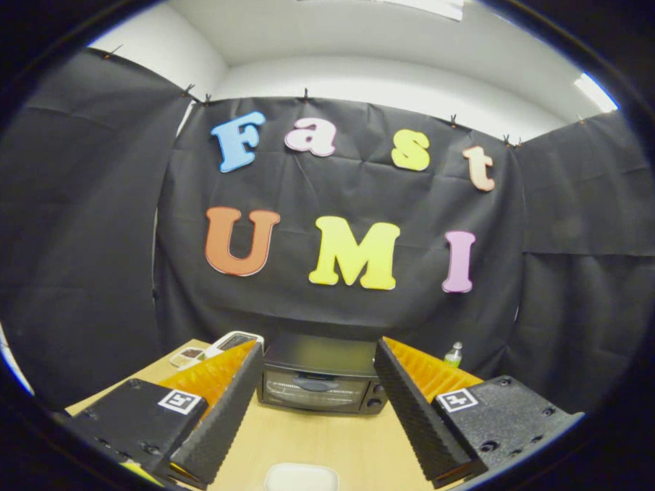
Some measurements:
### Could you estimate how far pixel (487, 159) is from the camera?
0.995 meters.

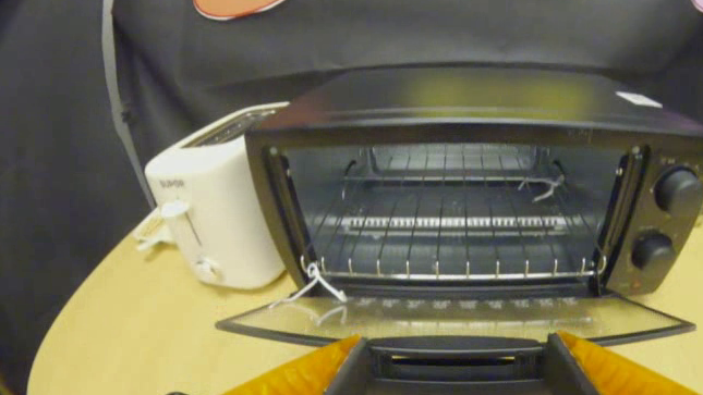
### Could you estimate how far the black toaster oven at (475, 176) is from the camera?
0.406 meters.

